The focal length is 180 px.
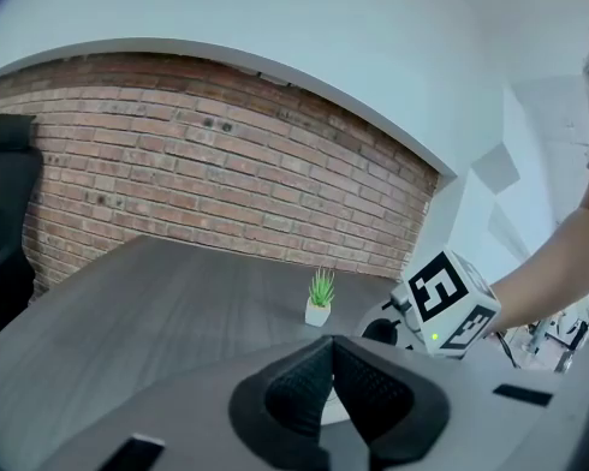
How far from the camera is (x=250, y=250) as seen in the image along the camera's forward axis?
2.405ft

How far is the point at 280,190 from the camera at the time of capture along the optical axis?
70.4 centimetres

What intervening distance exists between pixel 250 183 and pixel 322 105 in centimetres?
42.6

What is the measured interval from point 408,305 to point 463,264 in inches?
2.91

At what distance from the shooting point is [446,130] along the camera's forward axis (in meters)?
0.62

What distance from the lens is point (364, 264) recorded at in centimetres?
85.7

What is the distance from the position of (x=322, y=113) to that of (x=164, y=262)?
0.76m

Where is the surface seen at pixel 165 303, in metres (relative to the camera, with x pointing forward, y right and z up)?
(0.332, -0.270, -0.133)

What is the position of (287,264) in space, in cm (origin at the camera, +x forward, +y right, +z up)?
(73.9, -2.8, -12.0)

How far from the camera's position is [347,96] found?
1.759 feet

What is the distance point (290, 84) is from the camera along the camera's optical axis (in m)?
0.60

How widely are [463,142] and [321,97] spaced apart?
2.541ft

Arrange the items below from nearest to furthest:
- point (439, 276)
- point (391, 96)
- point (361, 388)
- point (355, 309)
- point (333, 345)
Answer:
point (361, 388) → point (333, 345) → point (439, 276) → point (355, 309) → point (391, 96)

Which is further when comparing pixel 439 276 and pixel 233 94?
pixel 233 94

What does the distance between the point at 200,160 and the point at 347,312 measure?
2.341 ft

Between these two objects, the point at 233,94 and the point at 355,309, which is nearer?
the point at 355,309

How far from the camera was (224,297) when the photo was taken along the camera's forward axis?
0.41 m

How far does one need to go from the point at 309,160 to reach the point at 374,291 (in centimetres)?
59.2

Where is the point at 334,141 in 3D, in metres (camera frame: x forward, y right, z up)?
(0.692, 0.154, 0.392)

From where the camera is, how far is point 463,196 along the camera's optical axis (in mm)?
657

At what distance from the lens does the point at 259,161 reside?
26.14 inches

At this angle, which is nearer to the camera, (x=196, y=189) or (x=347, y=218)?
(x=196, y=189)

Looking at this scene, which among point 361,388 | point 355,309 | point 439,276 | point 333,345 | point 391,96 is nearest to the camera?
point 361,388
